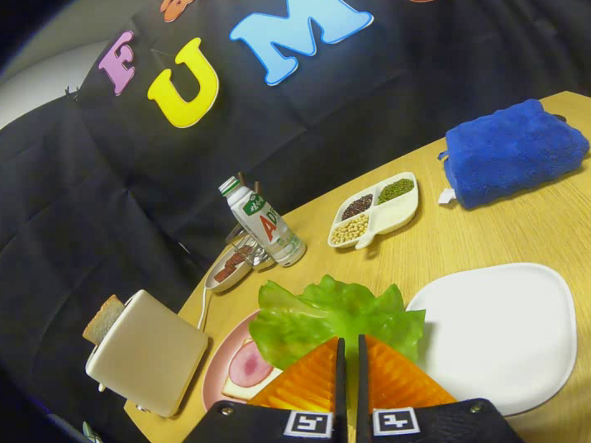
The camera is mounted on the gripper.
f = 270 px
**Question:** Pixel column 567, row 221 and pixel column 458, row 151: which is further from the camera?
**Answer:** It would be pixel column 458, row 151.

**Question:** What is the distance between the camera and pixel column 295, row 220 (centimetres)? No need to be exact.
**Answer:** Depth: 71cm.

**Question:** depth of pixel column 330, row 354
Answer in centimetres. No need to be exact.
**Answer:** Depth: 12cm.

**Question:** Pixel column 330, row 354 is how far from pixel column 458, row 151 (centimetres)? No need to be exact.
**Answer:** Estimated: 33cm.

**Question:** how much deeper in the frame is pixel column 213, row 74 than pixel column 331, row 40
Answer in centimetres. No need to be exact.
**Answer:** About 17cm.

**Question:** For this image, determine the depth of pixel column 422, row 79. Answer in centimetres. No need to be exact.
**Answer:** It's 56cm away.

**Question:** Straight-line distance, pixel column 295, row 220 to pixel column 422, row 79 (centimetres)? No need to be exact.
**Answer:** ~55cm

